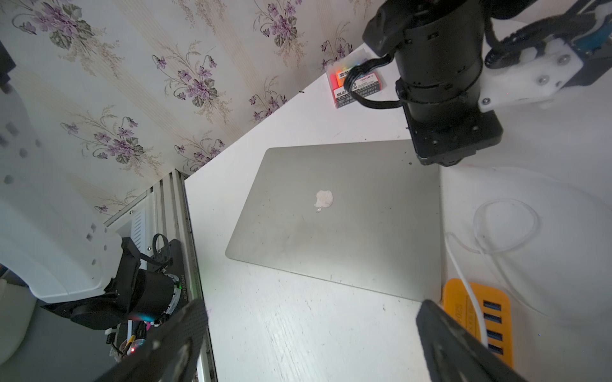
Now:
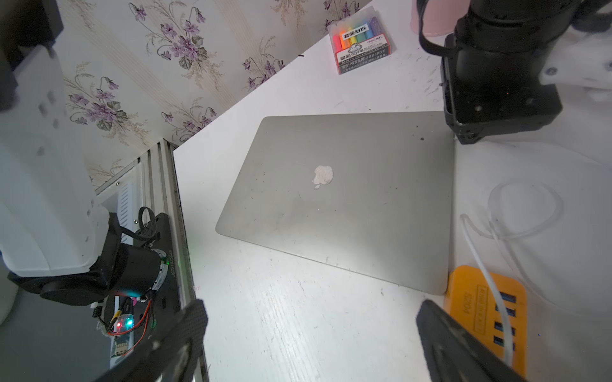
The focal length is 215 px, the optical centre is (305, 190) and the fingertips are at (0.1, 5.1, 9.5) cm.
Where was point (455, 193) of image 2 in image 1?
[443, 212]
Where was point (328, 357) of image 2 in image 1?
[336, 373]
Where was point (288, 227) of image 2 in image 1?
[294, 248]
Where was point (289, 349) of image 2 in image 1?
[298, 367]
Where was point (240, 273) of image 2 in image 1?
[249, 294]
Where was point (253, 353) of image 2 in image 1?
[264, 373]
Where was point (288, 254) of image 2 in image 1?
[295, 274]
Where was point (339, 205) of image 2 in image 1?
[340, 226]
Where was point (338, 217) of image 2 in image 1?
[339, 237]
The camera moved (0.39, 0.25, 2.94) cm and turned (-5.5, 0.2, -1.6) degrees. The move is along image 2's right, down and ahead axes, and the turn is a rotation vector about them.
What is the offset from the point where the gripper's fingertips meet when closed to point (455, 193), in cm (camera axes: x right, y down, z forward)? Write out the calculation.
Match in image 1: (443, 212)
Lens distortion: small, but non-square pixels can throw off triangulation
Depth by eye ~ 24.5 cm
Right of the camera = (x - centre x) * depth / focal length = (455 - 305) * 24.5 / 215 = 17.1 cm
Down from the camera = (y - centre y) * depth / focal length = (193 - 190) * 24.5 / 215 = 0.3 cm
From the fingertips = (right, down, depth) - fingertips = (17.1, 0.3, 24.5) - (0.1, 5.1, 9.5) = (17.0, -4.8, 15.0) cm
Would the fingertips close on that exact spot? no
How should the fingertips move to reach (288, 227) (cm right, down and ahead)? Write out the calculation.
Match in image 1: (294, 248)
Lens distortion: small
With the camera's turn undone = (294, 248) rotated by (5.5, -0.2, 1.6) degrees = (292, 226)
Parallax in x = 292 - 288 = 4 px, too small to triangulate
Depth by eye ~ 30.0 cm
Right of the camera ~ -2.4 cm
Down from the camera ~ 4.8 cm
From the fingertips = (right, down, depth) - fingertips = (-2.4, 4.8, 30.0) - (0.1, 5.1, 9.5) = (-2.5, -0.3, 20.5) cm
Would the fingertips close on that exact spot? no
